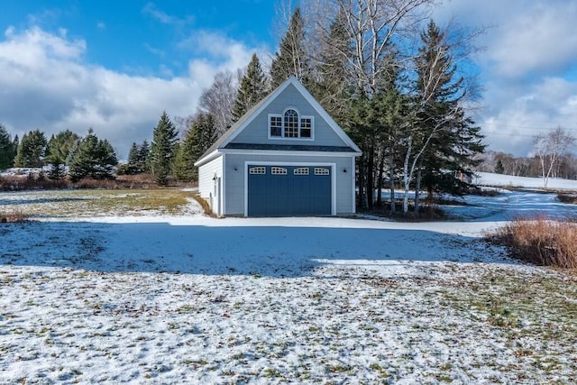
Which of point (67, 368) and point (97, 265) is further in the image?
point (97, 265)

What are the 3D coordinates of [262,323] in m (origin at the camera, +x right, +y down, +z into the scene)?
(-0.34, 1.72, 5.12)

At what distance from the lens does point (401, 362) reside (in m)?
4.14

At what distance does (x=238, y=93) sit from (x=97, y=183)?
14668 millimetres

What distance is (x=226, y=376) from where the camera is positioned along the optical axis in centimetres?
363

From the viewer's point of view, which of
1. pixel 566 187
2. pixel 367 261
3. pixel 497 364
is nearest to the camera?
pixel 497 364

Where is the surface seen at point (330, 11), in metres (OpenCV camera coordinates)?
(2.46, -10.64, 22.94)

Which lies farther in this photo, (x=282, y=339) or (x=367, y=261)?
(x=367, y=261)

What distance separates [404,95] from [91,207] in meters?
14.9

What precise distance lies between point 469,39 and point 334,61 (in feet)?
27.2

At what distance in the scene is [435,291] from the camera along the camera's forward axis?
7168mm

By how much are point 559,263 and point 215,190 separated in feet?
40.5

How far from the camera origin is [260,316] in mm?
5398

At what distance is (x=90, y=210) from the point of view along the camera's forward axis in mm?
16547

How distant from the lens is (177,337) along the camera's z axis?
4473 millimetres

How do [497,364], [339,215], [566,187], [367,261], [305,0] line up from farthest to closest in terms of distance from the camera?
1. [566,187]
2. [305,0]
3. [339,215]
4. [367,261]
5. [497,364]

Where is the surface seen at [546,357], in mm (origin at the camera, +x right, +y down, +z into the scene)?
(2958, 1889, 4473)

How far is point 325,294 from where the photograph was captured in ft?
21.8

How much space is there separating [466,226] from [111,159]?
34.8 m

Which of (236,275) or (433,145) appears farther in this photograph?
(433,145)

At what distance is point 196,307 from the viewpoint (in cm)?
559

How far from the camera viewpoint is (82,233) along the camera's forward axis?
10.8m

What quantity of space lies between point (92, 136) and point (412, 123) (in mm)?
31589
